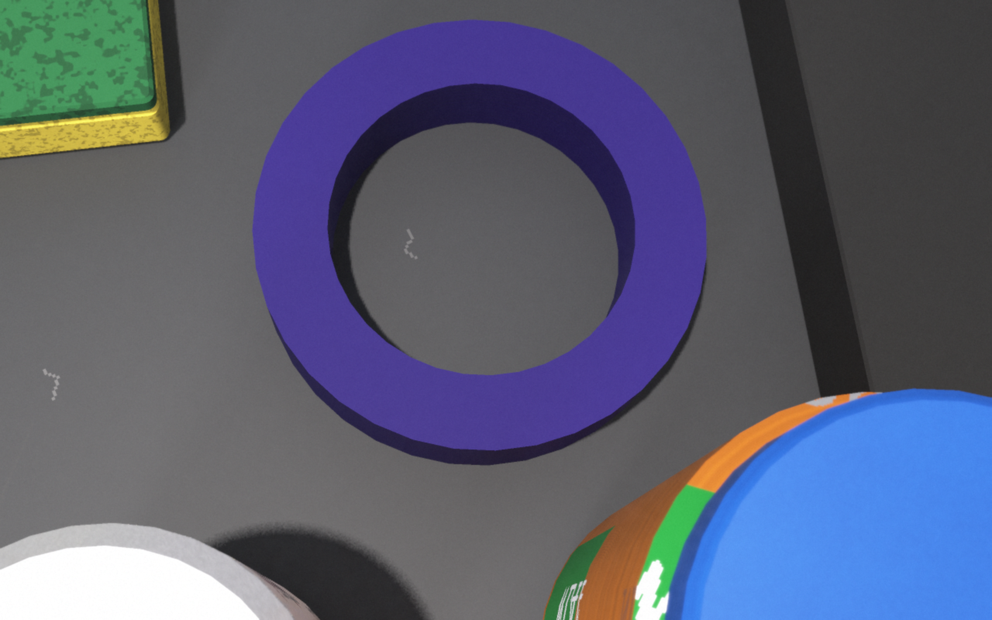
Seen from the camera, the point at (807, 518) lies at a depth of 0.17m.
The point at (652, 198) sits 0.31m from the camera.
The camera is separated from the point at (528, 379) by 0.29m.
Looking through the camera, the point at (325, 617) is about 0.30m away.
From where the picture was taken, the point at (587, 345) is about 0.29m away.
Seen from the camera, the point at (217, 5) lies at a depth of 0.34m.
